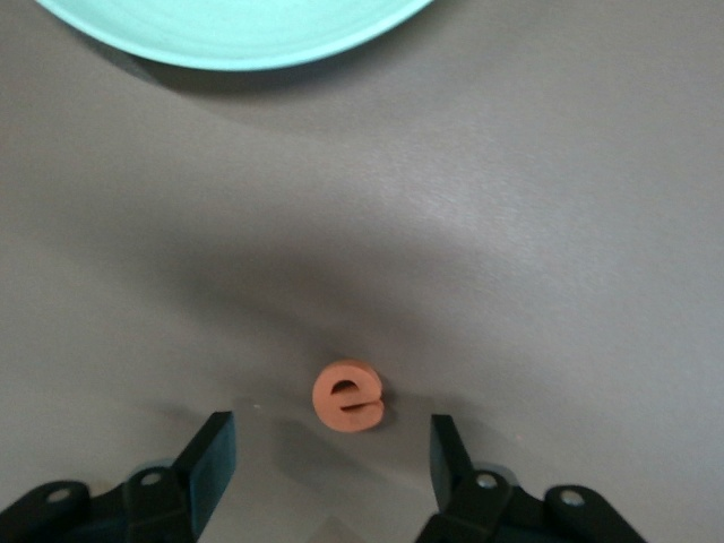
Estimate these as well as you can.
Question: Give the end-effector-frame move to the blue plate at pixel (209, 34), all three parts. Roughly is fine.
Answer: Left by 4 cm, up by 14 cm, forward by 0 cm

